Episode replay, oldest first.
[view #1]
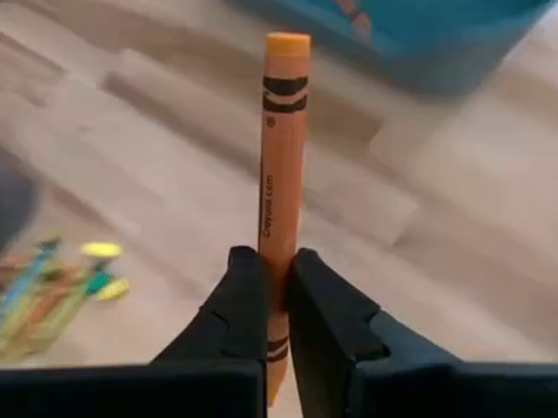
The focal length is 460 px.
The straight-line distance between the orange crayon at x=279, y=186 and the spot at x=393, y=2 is 319 millimeters.
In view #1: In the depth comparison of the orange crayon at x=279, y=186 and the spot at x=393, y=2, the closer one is the orange crayon at x=279, y=186.
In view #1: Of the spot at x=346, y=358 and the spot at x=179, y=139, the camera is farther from the spot at x=179, y=139.
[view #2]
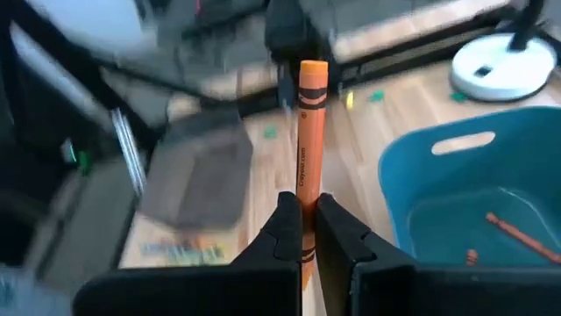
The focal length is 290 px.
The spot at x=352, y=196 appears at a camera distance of 401 millimeters.
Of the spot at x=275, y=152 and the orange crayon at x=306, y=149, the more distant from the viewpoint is the spot at x=275, y=152.
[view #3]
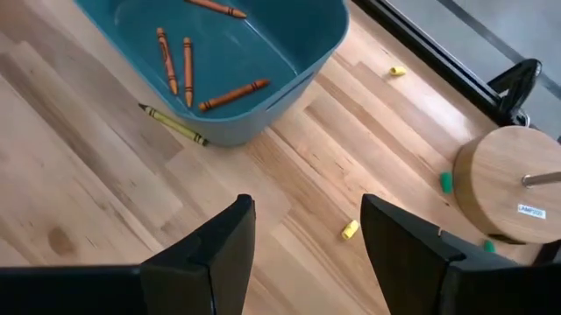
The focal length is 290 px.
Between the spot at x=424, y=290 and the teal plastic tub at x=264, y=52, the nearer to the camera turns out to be the spot at x=424, y=290.
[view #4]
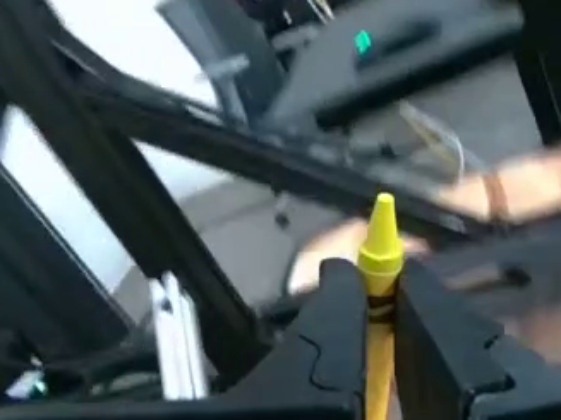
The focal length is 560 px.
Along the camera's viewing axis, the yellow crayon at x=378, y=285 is 94 millimeters out.
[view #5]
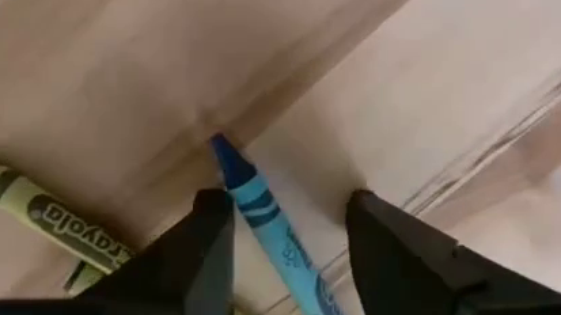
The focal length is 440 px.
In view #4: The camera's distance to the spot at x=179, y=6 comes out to 2428 millimeters.
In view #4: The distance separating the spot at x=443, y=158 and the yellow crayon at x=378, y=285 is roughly 2384 millimeters.
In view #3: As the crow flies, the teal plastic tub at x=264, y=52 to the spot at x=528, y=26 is 2054 millimeters.
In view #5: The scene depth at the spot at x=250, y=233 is 106 millimeters.
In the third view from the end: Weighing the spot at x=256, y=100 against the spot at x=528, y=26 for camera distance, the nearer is the spot at x=256, y=100.
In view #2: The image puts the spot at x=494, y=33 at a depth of 478 millimeters.
